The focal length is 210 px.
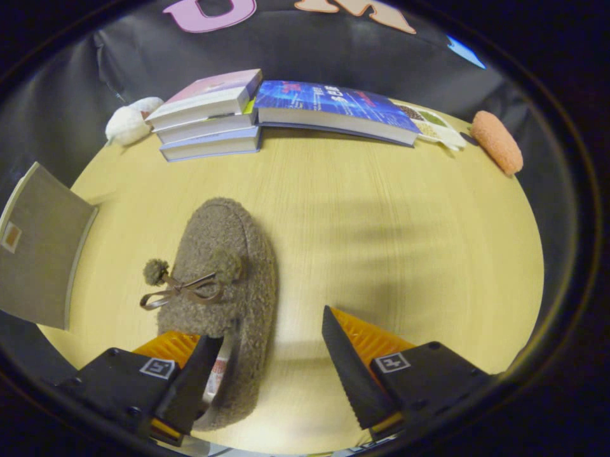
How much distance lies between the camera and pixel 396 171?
27.0 cm

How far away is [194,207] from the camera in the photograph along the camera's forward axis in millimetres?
240

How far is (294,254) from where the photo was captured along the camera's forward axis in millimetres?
201

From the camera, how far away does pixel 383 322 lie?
6.58 inches

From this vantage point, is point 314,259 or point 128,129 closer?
point 314,259

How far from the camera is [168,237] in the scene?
219 millimetres

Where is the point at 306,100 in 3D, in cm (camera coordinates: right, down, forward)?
(1.1, -22.1, 25.9)

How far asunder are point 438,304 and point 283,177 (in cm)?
25.2

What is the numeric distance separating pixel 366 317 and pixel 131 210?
1.163ft

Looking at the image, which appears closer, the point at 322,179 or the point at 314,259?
the point at 314,259

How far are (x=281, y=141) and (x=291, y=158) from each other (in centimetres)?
5.2

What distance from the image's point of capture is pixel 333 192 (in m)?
0.245

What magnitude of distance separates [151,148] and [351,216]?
0.422 m

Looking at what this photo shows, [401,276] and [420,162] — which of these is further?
[420,162]

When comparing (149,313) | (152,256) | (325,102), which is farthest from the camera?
(325,102)

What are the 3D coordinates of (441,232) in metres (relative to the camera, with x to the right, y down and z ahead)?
(0.173, 0.004, 0.221)

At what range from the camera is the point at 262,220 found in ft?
0.724

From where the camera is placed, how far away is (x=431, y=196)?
0.250m

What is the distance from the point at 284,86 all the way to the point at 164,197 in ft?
1.004

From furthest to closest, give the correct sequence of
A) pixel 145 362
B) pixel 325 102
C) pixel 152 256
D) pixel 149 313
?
pixel 325 102, pixel 152 256, pixel 149 313, pixel 145 362

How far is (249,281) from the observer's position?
0.143 metres

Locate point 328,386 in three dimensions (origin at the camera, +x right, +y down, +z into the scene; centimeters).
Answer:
(2.9, 16.2, 13.4)

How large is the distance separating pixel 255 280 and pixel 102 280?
0.806 feet
